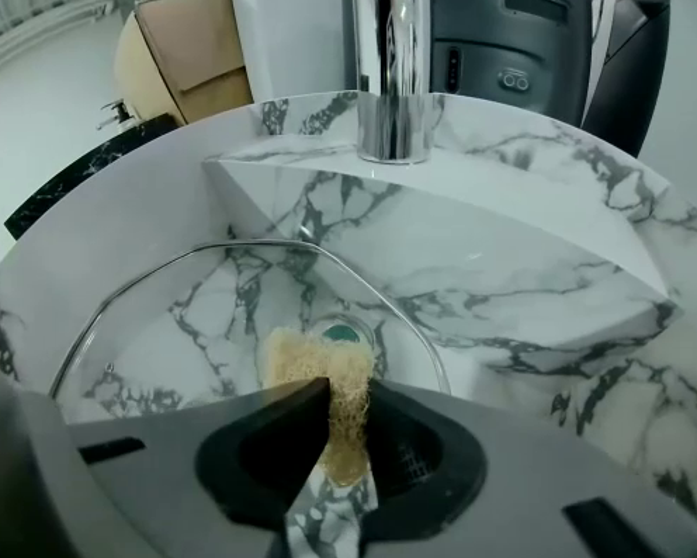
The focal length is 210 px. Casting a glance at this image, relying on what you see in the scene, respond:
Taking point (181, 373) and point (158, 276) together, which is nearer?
point (181, 373)

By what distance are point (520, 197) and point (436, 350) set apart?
131 millimetres

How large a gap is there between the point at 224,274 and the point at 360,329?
184mm

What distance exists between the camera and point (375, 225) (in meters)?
0.126

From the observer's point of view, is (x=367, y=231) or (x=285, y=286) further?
(x=285, y=286)

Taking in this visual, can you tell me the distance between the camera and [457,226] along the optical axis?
0.097 meters

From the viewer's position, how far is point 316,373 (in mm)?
105

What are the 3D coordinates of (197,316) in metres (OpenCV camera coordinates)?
(-0.166, 0.042, 0.202)

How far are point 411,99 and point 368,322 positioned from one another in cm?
17.1

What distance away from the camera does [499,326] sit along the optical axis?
12.1 cm

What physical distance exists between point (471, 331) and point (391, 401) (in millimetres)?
91

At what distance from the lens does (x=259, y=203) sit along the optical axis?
17.9 cm

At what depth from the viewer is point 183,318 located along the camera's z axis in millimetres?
201

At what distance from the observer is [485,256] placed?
9.8 centimetres

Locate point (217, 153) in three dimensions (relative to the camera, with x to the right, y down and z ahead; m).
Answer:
(-0.144, -0.138, 0.190)

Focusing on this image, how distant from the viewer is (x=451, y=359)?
16.3 cm

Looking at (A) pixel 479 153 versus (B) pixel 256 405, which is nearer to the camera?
(B) pixel 256 405
